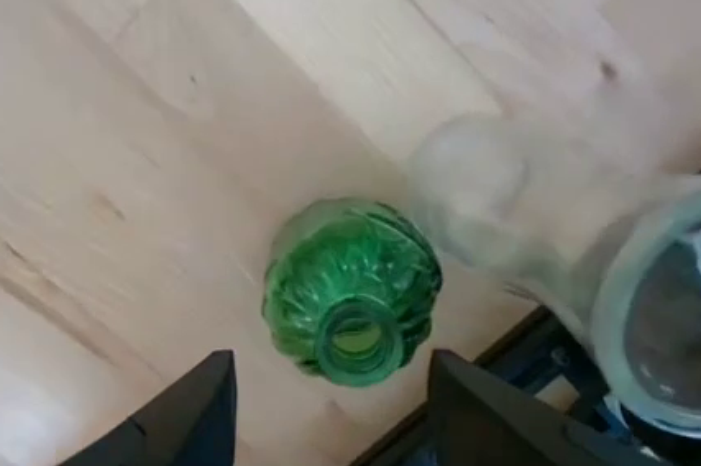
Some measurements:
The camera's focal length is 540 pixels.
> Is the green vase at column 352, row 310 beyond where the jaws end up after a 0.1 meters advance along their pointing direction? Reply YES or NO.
NO
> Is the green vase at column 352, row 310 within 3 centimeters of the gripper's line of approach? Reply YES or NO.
YES
